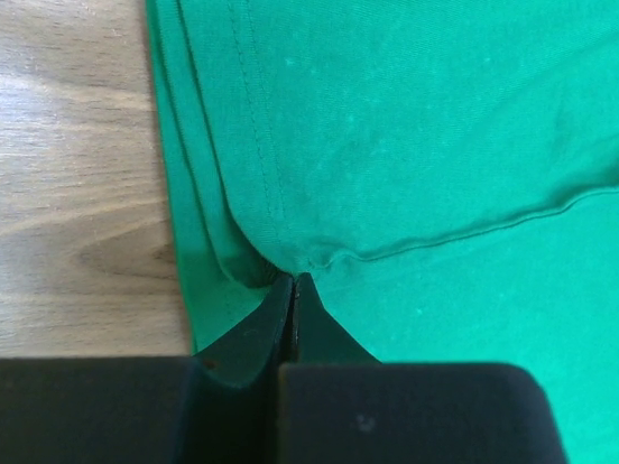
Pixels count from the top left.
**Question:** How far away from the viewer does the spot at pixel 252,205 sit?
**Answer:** About 6 in

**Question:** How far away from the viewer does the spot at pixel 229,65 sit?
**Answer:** About 5 in

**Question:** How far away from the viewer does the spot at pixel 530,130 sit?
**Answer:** About 8 in

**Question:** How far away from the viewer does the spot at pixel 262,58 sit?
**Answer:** About 6 in

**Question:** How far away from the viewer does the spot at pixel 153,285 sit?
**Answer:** About 6 in

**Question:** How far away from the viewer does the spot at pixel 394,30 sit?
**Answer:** About 6 in

